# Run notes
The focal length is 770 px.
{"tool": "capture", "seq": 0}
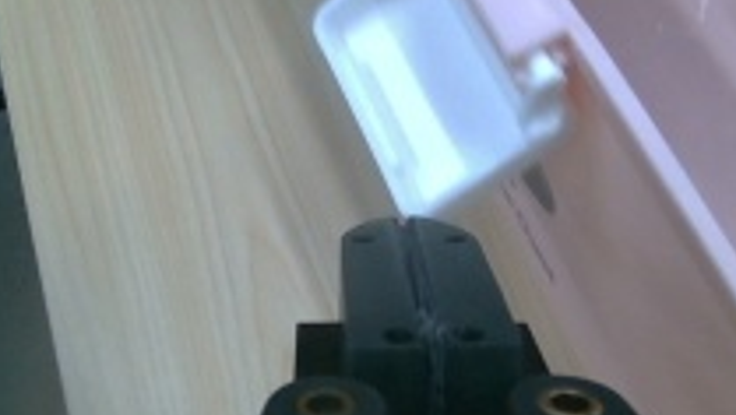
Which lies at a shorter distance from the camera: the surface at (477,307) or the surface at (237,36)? surface at (477,307)
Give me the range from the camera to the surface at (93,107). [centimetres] 26.8
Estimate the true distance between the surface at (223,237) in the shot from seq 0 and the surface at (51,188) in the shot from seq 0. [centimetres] 6.7
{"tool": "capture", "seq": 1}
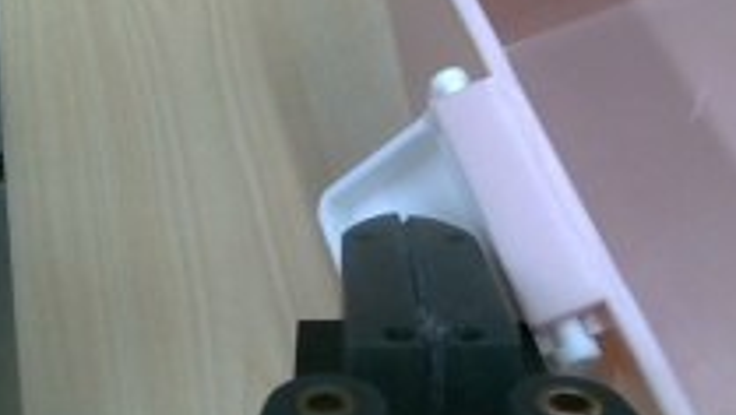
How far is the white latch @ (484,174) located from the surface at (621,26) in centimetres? 16.8
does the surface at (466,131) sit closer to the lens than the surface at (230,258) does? Yes
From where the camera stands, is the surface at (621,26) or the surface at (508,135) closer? surface at (508,135)
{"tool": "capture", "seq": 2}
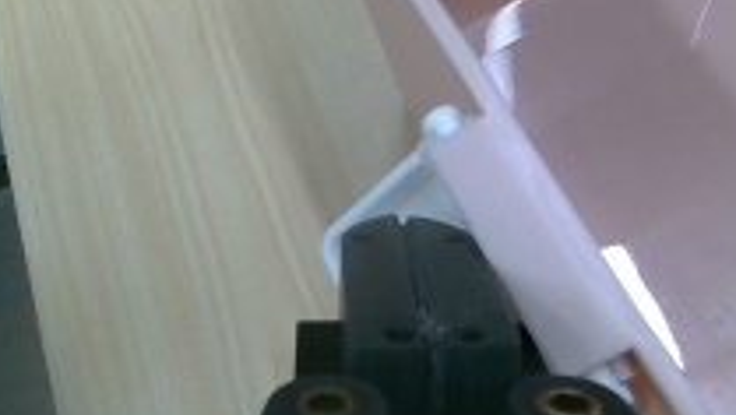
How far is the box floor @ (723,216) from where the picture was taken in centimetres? 20.7
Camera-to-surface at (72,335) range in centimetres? 23.8
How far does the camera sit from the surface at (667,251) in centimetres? 20.7
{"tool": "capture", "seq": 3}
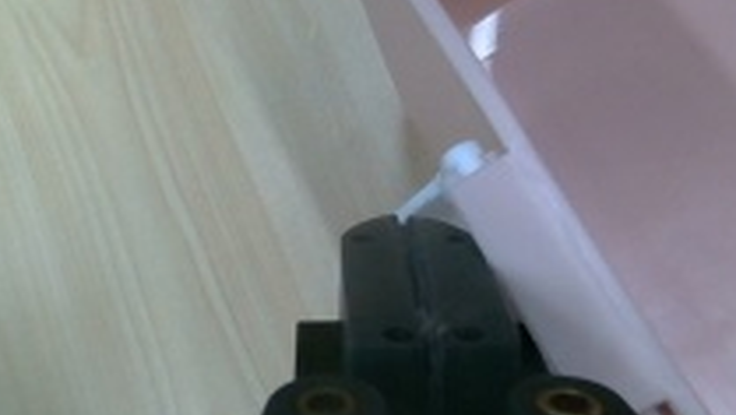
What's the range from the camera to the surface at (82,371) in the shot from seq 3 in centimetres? 23.0
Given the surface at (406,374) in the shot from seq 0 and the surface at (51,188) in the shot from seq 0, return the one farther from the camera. surface at (51,188) in the shot from seq 0
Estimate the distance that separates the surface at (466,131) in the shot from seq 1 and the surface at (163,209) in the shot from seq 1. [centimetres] 16.4
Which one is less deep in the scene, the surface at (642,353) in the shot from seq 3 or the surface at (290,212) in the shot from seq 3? surface at (642,353) in the shot from seq 3
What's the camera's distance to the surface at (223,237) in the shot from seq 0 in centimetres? 24.1
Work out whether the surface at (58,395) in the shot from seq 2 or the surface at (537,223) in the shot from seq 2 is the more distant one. surface at (58,395) in the shot from seq 2
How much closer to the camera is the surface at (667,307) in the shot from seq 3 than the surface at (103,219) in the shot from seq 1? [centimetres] 4.8
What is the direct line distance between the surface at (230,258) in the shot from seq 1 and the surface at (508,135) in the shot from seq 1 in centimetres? 15.1
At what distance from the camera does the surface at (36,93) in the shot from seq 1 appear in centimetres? 27.7
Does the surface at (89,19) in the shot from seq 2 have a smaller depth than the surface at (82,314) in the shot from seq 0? No
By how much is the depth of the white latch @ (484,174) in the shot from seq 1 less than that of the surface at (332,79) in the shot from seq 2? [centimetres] 14.9
